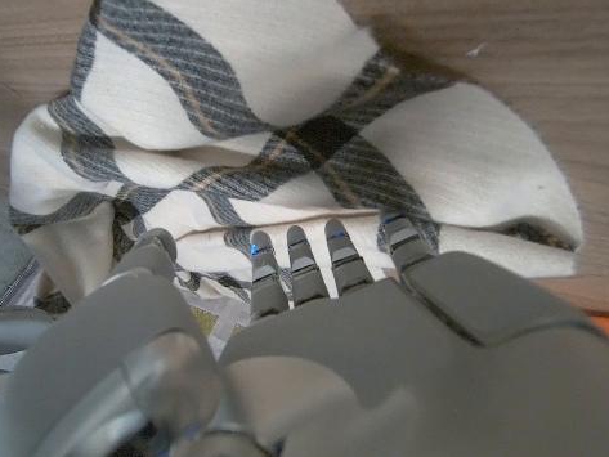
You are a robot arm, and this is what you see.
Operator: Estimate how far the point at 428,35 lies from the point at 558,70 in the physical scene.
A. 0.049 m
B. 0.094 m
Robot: A
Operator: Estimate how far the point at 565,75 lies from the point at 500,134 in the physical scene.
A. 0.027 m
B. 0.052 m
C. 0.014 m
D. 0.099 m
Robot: A
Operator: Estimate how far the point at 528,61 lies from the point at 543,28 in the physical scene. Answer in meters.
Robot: 0.011 m
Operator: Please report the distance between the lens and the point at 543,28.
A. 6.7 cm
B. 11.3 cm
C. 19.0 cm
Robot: B
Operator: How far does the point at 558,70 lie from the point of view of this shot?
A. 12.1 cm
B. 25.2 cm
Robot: A
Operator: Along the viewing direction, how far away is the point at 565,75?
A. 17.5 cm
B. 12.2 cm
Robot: B
